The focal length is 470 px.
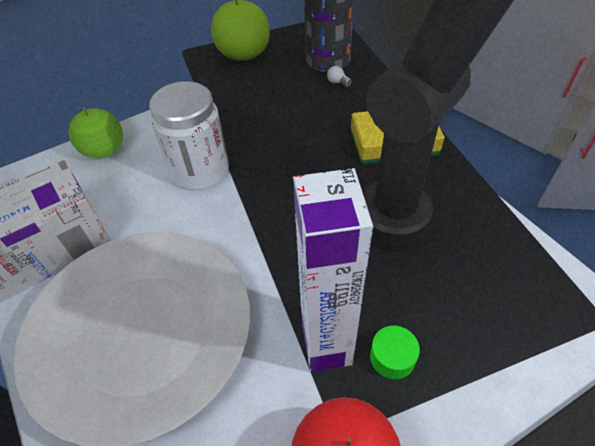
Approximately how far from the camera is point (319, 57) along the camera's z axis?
0.66 meters

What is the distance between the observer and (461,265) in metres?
0.47

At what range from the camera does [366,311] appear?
43.9 cm

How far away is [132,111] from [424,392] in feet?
6.75

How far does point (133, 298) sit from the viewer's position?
1.486ft

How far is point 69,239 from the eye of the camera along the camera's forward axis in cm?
45.9

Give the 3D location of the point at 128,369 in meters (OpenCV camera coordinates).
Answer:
(-0.147, 0.128, 0.410)

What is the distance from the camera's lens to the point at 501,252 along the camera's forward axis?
1.557 feet

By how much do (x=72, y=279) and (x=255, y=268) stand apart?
17.6 centimetres

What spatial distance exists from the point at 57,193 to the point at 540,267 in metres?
0.47

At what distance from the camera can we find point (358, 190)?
26.7 centimetres

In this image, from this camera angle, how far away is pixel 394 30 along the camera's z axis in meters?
2.49

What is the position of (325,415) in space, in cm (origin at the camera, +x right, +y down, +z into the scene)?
(1.9, 13.2, 31.9)

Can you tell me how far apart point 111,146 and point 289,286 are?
0.922ft

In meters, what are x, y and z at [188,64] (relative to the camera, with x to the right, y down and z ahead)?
(-0.162, -0.237, 0.703)

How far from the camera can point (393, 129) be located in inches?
14.60

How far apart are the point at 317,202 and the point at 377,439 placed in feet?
0.54
